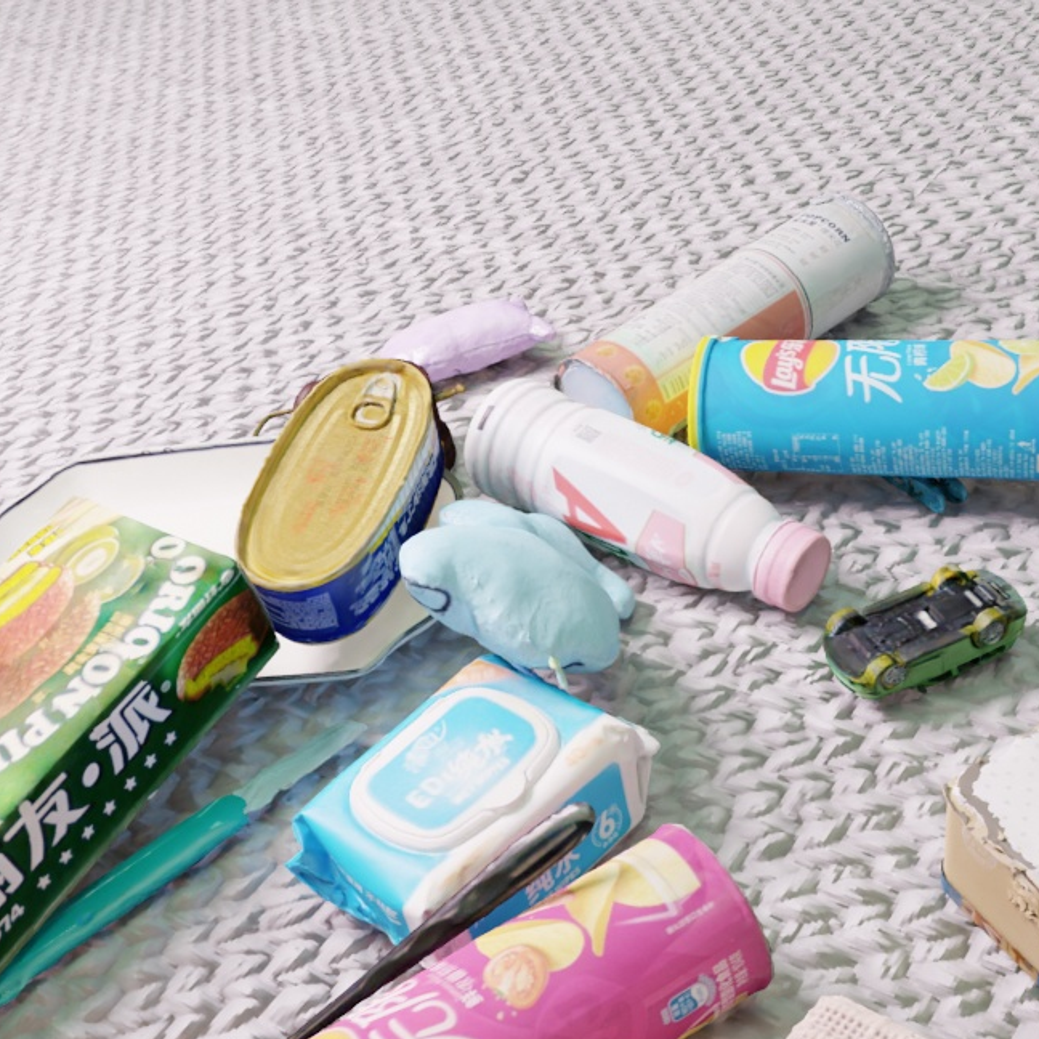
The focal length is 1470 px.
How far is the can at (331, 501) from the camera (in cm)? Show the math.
Edge pixels: (407, 362), (277, 633)
Physical span parallel to the image plane: about 14.5 cm
Span in pixels = sqrt((407 - 277)^2 + (633 - 362)^2) = 301 px
Distance from the camera = focal length * physical span / span in pixels = 1470 * 14.5 / 301 = 70.8 cm
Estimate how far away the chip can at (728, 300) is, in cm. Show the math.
Edge pixels: (583, 403), (879, 218)
Physical span parallel to the image plane: about 19.9 cm
Span in pixels = sqrt((879 - 583)^2 + (403 - 218)^2) = 349 px
Distance from the camera = focal length * physical span / span in pixels = 1470 * 19.9 / 349 = 83.8 cm
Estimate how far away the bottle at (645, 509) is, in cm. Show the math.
Edge pixels: (469, 415), (825, 576)
Physical span parallel to the image plane: about 19.6 cm
Span in pixels = sqrt((825 - 469)^2 + (576 - 415)^2) = 391 px
Distance from the camera = focal length * physical span / span in pixels = 1470 * 19.6 / 391 = 73.7 cm
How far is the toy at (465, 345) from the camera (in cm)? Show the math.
Edge pixels: (378, 356), (526, 306)
Physical span parallel to the image plane: about 9.6 cm
Span in pixels = sqrt((526 - 378)^2 + (356 - 306)^2) = 156 px
Distance from the camera = focal length * physical span / span in pixels = 1470 * 9.6 / 156 = 90.5 cm
